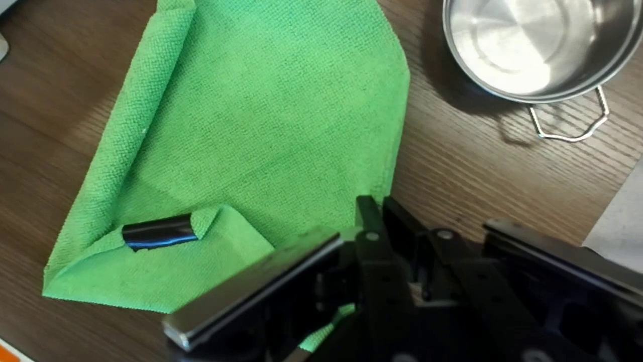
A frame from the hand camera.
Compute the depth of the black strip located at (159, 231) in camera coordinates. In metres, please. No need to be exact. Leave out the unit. 0.23
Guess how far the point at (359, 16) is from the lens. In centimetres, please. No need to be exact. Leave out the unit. 22
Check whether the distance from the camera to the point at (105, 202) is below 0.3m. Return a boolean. true
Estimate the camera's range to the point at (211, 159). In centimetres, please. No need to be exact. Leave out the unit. 24
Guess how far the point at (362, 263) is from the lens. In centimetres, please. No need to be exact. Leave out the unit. 11
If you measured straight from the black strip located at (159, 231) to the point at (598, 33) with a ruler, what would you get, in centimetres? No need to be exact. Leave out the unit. 29
